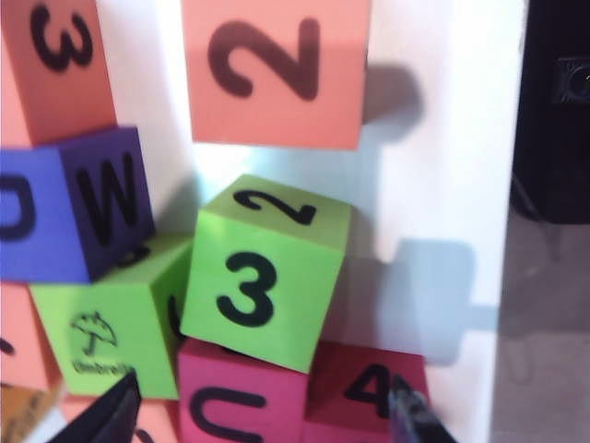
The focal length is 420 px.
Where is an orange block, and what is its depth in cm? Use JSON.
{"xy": [275, 68], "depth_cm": 11.5}
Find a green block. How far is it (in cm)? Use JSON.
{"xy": [265, 267], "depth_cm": 13.9}
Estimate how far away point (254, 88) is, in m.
0.118
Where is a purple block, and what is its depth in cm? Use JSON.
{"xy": [76, 209], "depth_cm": 14.6}
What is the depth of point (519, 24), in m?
0.146
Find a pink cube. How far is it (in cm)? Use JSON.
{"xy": [238, 397], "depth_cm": 16.2}
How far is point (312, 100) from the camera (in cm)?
11.7
